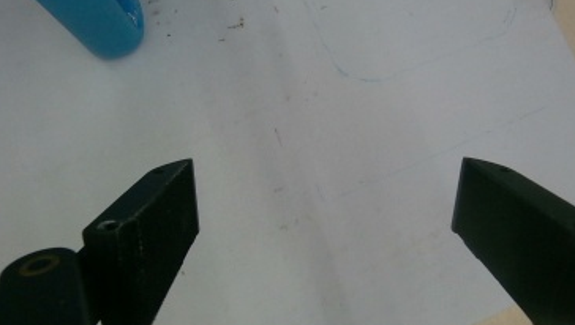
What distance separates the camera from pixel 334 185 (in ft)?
0.839

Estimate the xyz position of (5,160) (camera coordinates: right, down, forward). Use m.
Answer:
(-0.200, -0.002, 0.247)

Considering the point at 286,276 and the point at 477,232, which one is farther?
the point at 286,276

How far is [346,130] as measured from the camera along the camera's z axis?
26.4 centimetres

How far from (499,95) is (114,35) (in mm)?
297

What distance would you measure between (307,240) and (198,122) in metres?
0.119

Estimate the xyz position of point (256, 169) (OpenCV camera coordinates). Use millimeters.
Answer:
(-23, 5, 255)

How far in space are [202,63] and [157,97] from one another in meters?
0.043

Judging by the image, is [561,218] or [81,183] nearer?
[561,218]

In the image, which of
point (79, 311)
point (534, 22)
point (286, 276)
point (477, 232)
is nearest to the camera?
point (79, 311)

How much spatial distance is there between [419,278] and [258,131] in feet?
0.525

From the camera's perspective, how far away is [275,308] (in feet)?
0.785

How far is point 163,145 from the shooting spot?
25.4 centimetres

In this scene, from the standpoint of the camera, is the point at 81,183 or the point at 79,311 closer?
the point at 79,311

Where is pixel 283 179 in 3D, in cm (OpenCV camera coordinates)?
(-0.3, 1.2, 25.5)

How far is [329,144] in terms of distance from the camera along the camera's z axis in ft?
0.856

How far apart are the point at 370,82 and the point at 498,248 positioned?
20.8 cm

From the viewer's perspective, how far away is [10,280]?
0.059 meters

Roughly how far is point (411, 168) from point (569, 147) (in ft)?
0.445

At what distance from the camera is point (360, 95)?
269mm

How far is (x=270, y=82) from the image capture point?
0.267m

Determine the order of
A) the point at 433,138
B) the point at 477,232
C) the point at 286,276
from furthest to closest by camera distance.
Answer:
the point at 433,138
the point at 286,276
the point at 477,232

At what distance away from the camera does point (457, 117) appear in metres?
0.271
